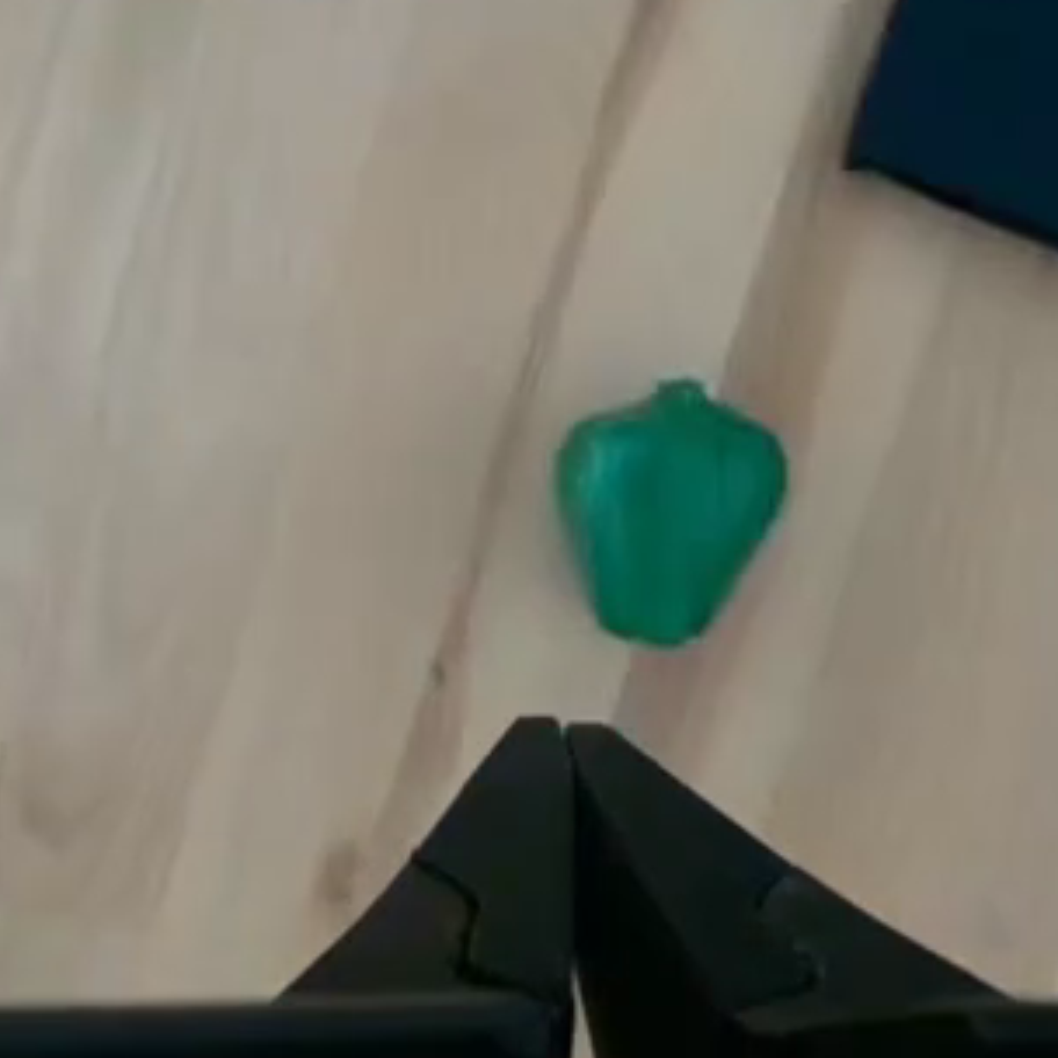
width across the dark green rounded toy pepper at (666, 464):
5 centimetres
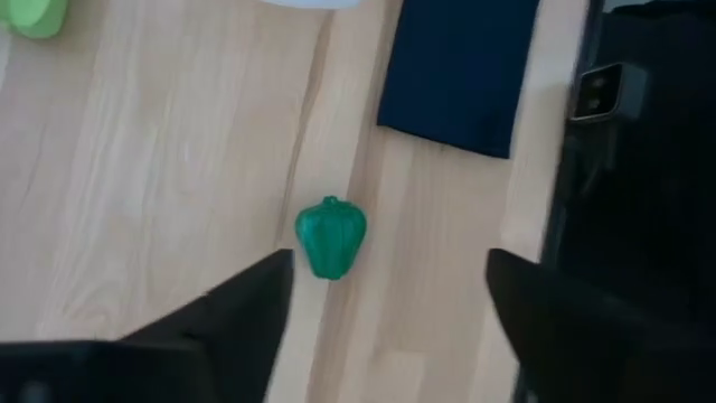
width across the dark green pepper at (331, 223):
5 centimetres
